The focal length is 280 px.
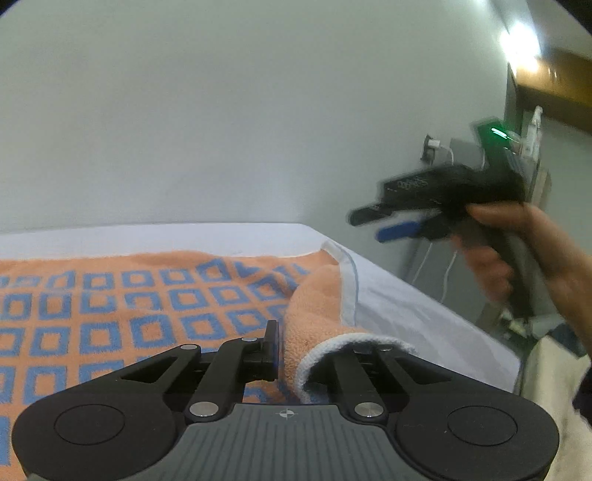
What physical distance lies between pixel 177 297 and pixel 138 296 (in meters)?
0.04

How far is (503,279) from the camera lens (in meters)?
0.20

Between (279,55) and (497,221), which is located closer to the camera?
(497,221)

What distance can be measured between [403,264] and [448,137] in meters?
0.49

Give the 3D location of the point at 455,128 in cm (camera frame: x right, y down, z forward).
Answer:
(61.0, -51.9, 77.2)

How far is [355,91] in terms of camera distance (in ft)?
1.63

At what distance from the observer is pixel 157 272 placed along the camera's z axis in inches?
10.68

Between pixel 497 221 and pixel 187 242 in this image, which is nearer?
pixel 497 221

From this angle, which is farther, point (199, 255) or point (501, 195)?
point (199, 255)

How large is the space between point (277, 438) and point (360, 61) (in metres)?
0.67

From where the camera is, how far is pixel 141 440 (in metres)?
0.05

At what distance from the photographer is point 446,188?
0.21 m

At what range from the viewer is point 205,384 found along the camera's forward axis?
0.235 ft

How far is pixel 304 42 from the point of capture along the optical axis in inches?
15.12

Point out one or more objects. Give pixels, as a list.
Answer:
- white table (407,307)

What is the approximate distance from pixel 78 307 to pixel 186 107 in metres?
0.32

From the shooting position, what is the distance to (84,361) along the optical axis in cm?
14.1

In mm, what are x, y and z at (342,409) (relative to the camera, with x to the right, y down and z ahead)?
(14, 35, 63)
